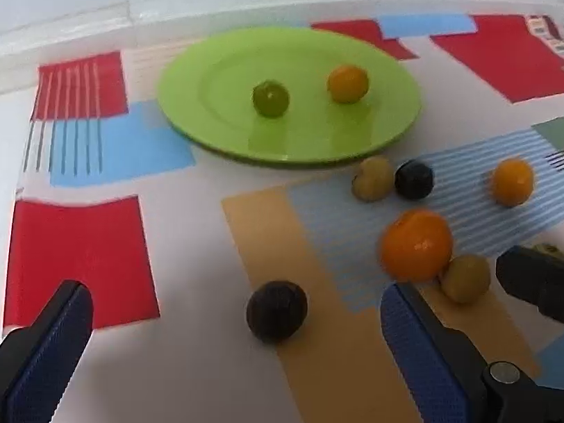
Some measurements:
Question: If the dark round fruit seen at (278, 303) is tapped gently on its left side as the camera sees it, so it shifts a bit, are the small orange fruit seen at (417, 244) and the dark round fruit seen at (278, 303) further apart or closer together afterwards?
Answer: Closer together.

Question: Would pushing the dark round fruit seen at (278, 303) to the right, as seen from the camera, move it toward the small orange fruit seen at (417, 244)?
Answer: Yes.

